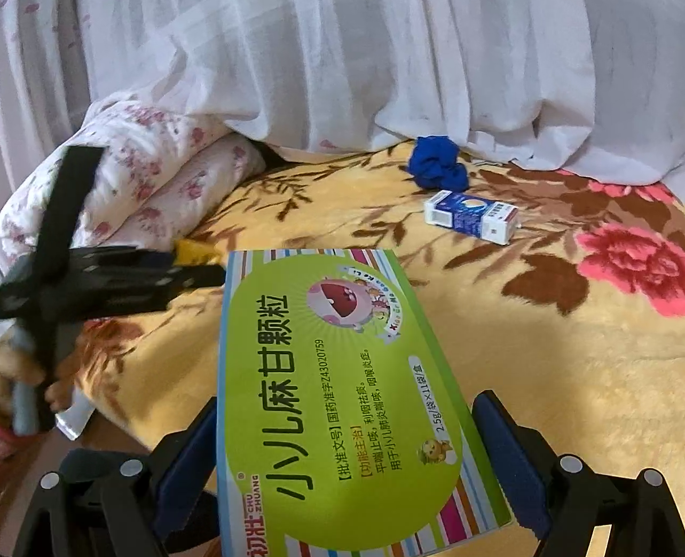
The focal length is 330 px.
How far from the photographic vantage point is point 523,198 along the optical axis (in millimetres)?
436

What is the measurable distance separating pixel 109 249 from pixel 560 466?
0.301 meters

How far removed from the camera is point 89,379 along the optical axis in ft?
1.046

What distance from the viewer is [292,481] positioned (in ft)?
0.251

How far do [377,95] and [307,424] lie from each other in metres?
0.631

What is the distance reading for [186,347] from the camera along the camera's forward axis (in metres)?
0.314

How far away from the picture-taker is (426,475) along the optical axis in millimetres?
82

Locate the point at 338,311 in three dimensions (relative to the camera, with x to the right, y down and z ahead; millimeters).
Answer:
(-1, 13, 125)

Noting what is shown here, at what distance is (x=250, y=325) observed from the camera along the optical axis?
4.45 inches

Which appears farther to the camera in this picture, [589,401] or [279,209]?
[279,209]

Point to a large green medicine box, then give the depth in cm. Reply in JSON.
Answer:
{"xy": [344, 406], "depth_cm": 9.6}

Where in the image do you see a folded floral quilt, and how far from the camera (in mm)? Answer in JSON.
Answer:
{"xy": [147, 171], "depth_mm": 465}

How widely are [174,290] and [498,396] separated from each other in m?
0.233

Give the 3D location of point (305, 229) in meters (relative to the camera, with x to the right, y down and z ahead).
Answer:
(-0.055, -0.072, 0.477)

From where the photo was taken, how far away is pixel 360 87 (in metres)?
0.546

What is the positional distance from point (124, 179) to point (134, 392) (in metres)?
0.339

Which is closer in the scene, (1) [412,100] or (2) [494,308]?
(2) [494,308]

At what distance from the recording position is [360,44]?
48.3 cm

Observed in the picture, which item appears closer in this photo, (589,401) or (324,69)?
(589,401)
